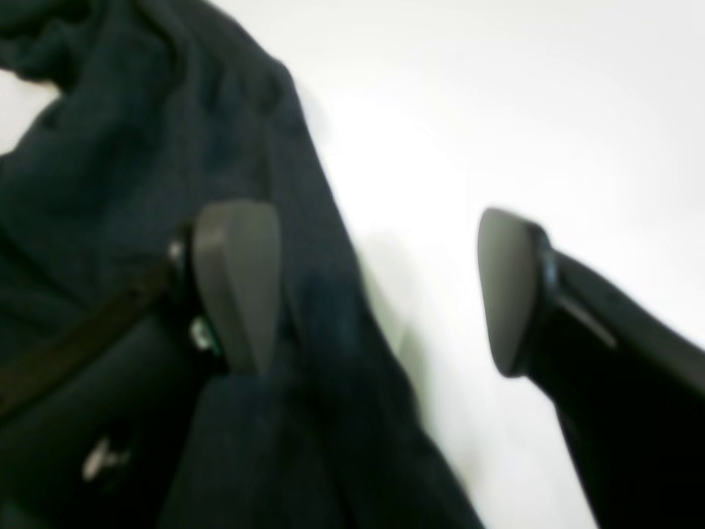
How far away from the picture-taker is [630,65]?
0.165 metres

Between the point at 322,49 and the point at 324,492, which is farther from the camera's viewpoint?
the point at 322,49

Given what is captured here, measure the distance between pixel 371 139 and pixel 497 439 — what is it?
0.124 m

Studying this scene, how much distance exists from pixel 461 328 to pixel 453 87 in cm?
10.6

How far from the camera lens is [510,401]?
0.132 metres

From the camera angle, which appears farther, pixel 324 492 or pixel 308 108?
pixel 308 108

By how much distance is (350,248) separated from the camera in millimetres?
151

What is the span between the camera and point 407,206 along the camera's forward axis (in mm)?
159

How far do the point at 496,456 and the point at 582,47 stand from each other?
173 mm

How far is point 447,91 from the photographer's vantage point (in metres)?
0.173

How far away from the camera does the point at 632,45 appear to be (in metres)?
0.168

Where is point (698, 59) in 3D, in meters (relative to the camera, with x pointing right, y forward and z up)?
(0.148, 0.162, 0.088)

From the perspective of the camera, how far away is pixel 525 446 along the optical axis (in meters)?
0.127

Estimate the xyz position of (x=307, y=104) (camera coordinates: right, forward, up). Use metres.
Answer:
(-0.020, 0.181, 0.071)

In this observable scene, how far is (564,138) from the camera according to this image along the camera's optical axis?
159 millimetres

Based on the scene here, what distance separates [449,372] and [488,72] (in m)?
0.130

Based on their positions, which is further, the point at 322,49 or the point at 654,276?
the point at 322,49

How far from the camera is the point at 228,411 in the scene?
131 mm

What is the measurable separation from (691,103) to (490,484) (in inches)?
6.64

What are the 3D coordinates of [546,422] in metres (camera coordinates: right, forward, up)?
(0.064, 0.129, -0.052)

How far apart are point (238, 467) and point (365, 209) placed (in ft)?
0.332
